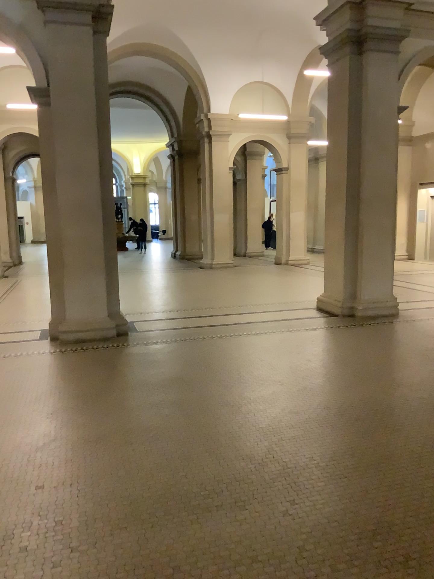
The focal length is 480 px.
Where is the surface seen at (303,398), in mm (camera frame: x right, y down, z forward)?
(736, 974, 4066)

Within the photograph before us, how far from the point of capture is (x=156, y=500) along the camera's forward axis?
8.66 feet

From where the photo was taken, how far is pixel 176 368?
16.1 ft

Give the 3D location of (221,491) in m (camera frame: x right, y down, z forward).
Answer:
(0.03, 1.17, 2.71)

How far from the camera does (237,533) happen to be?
2342mm

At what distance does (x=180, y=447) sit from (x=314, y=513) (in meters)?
1.06

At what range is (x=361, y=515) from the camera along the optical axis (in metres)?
2.47

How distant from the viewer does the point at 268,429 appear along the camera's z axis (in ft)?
11.4

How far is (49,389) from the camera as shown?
4.40m

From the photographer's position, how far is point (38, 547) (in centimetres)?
227

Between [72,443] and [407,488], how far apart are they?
7.11 ft

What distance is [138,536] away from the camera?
92.3 inches

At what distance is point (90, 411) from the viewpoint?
3.87 meters

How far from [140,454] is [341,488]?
4.22ft

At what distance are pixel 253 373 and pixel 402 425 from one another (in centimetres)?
159

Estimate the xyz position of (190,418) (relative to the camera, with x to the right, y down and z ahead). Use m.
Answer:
(-0.20, 1.05, 3.71)
